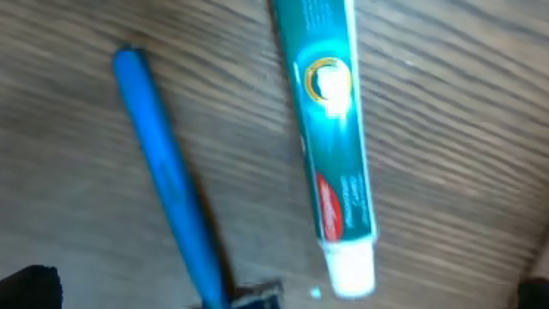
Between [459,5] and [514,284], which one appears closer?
[459,5]

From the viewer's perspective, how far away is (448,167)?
7.16 inches

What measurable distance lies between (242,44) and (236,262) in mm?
81

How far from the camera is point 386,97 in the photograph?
0.172 meters

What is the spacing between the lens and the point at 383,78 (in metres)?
0.169

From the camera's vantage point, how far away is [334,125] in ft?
0.500

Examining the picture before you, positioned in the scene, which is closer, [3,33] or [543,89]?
[3,33]

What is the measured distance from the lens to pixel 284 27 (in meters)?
0.150

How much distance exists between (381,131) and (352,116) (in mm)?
27

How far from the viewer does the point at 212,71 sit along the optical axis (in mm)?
162

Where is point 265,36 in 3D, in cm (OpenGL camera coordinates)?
(-0.3, 4.0, -16.1)

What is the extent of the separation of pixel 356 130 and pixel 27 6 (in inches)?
4.43

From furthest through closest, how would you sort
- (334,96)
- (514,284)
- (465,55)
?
(514,284), (465,55), (334,96)

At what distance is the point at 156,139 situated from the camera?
0.154 metres

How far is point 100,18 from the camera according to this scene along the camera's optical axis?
0.505 ft

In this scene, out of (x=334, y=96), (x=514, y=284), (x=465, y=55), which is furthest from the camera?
(x=514, y=284)

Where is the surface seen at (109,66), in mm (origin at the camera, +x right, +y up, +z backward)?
(-55, 29, -158)

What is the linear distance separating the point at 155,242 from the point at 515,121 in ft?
0.469

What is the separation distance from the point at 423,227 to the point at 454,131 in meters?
0.040

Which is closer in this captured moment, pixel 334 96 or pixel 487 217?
pixel 334 96

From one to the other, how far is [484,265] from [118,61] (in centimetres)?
16.1

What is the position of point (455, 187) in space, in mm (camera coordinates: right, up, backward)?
(70, -13, -185)

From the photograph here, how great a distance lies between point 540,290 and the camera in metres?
0.088
